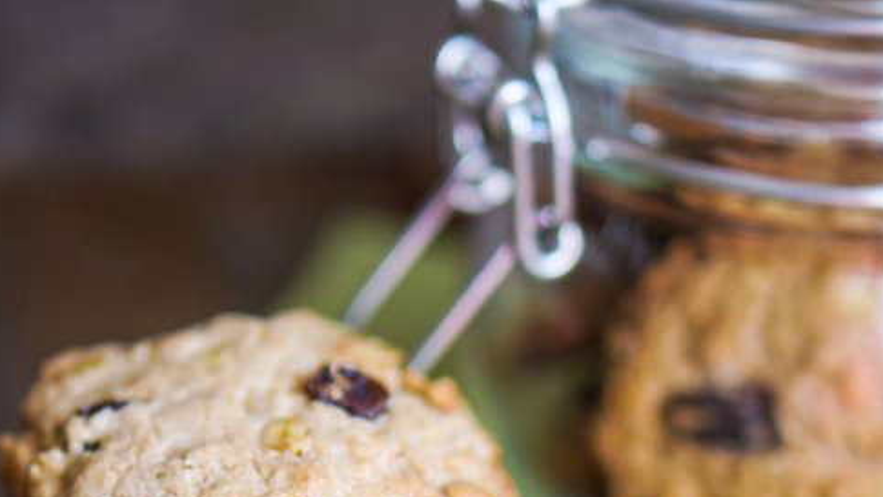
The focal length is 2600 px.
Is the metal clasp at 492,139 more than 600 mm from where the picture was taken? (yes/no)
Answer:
no
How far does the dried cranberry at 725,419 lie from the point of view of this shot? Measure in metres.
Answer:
approx. 0.370 m
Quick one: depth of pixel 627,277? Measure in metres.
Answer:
approx. 0.385 m
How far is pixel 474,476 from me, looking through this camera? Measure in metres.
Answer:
approx. 0.325 m
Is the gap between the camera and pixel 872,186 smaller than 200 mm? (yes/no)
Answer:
no
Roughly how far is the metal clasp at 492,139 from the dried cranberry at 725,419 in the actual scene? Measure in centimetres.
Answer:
approx. 5.9 cm
